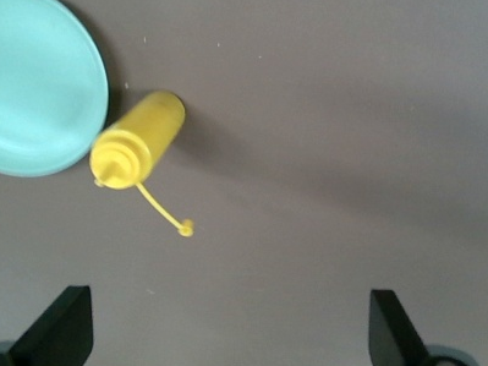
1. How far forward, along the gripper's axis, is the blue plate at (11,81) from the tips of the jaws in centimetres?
34 centimetres
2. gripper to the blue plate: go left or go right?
left
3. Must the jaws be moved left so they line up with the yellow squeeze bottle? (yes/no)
yes
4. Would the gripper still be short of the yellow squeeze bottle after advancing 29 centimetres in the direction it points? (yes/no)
no
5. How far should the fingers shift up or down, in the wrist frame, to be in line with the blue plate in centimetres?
up: 7 centimetres
